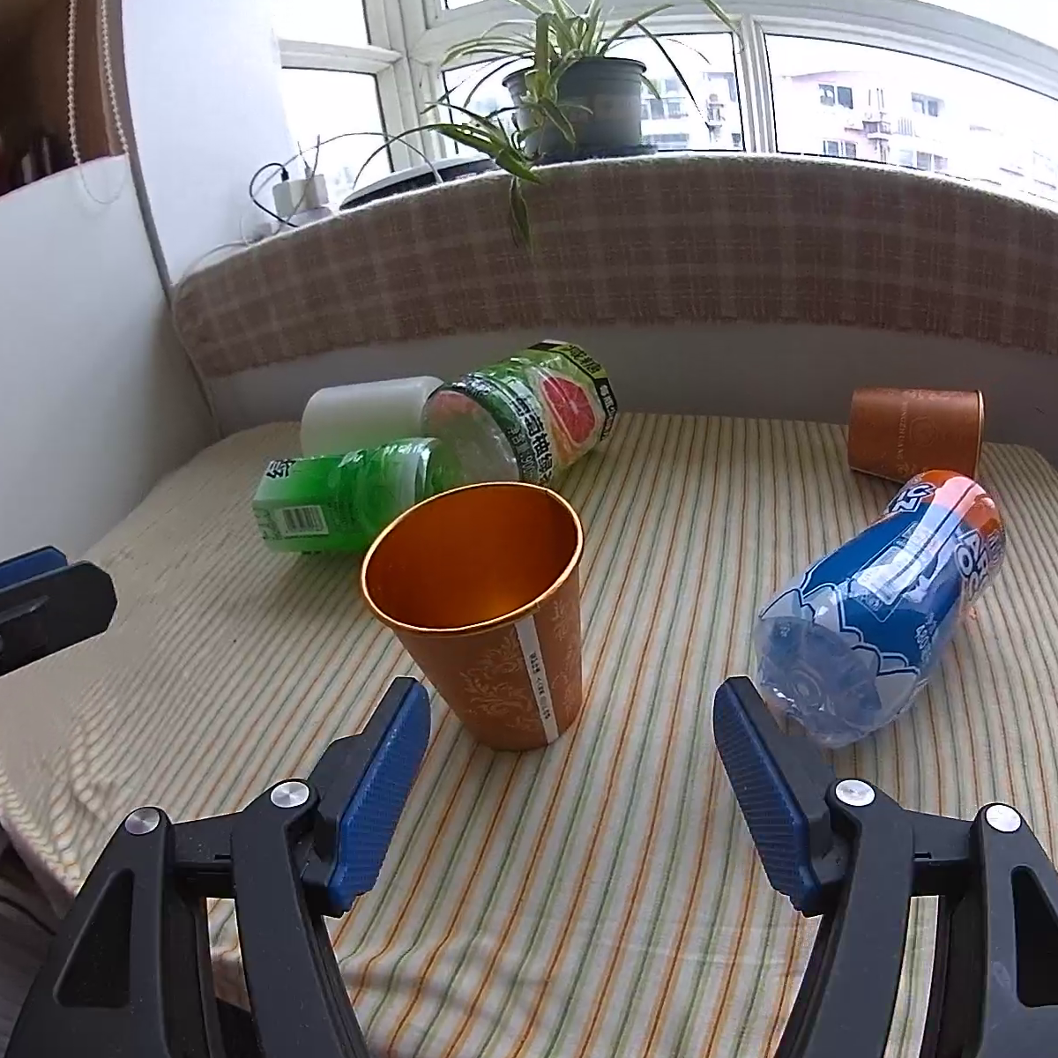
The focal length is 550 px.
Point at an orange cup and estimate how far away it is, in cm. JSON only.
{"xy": [472, 574], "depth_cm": 20.6}
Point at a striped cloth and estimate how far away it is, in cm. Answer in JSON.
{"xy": [574, 920], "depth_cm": 14.5}
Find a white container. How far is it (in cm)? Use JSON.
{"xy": [344, 419], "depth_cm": 32.3}
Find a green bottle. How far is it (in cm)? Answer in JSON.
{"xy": [334, 502], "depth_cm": 26.5}
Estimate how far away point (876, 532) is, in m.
0.18
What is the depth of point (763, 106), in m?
0.74
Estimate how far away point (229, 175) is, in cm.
47.9
